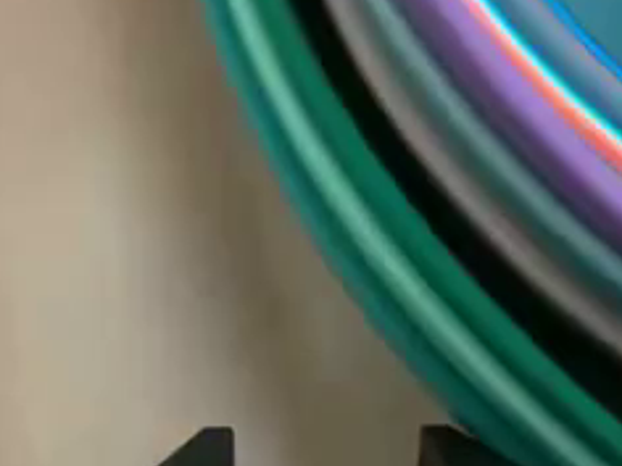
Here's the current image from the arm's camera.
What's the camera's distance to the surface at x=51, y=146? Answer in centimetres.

13.1cm

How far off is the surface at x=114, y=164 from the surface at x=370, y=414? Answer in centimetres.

5.5cm

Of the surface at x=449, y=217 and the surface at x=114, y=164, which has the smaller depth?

The surface at x=449, y=217

